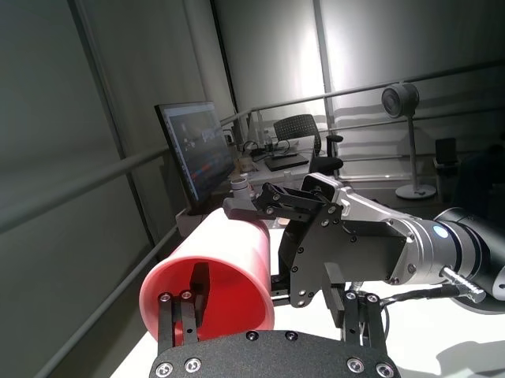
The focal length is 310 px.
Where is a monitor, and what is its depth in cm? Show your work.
Position in the image: (190, 125)
Endpoints: (183, 104), (214, 189)
Apparent size = √((214 - 183)² + (189 - 104)²) = 90 px
Actual size ≈ 35.7 cm
Distance = focal length · actual size / apparent size = 310 · 35.7 / 90 = 123.0 cm
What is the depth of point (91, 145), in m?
1.193
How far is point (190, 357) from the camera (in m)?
0.099
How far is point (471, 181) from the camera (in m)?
1.673
